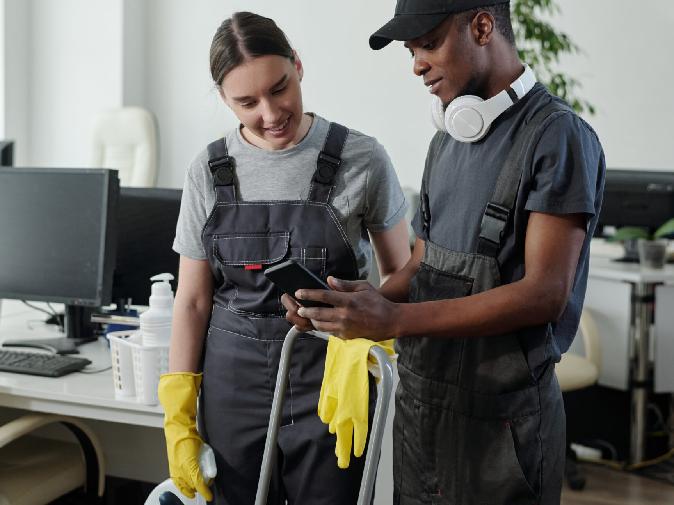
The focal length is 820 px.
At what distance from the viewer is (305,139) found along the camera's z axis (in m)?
1.53

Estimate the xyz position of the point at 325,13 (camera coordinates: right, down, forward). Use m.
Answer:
(-0.08, -1.64, 5.58)

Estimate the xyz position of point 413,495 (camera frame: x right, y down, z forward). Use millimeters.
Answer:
(121, 386, 1329)

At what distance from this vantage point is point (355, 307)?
1139 millimetres

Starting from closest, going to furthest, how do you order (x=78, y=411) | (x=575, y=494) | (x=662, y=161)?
(x=78, y=411), (x=575, y=494), (x=662, y=161)

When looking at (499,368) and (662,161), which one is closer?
(499,368)

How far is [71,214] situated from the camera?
219 centimetres

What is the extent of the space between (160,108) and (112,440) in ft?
13.6

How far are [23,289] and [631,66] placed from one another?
3865mm

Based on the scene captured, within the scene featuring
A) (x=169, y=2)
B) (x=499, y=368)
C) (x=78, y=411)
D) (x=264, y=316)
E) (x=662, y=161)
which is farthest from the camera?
(x=169, y=2)

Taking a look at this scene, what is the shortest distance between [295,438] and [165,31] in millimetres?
5109

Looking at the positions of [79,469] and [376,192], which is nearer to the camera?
[376,192]

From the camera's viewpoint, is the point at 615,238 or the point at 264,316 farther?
the point at 615,238

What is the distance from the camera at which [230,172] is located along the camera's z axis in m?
1.51

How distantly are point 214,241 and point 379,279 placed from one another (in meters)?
0.83

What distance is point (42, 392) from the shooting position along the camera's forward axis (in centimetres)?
189

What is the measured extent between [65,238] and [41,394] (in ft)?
1.57

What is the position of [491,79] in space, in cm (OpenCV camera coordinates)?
(23, -26, 123)

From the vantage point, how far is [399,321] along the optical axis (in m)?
1.15

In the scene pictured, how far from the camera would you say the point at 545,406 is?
122cm

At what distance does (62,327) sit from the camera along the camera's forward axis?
8.22 feet

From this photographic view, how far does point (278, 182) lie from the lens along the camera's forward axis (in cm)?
151

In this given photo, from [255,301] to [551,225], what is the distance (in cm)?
58
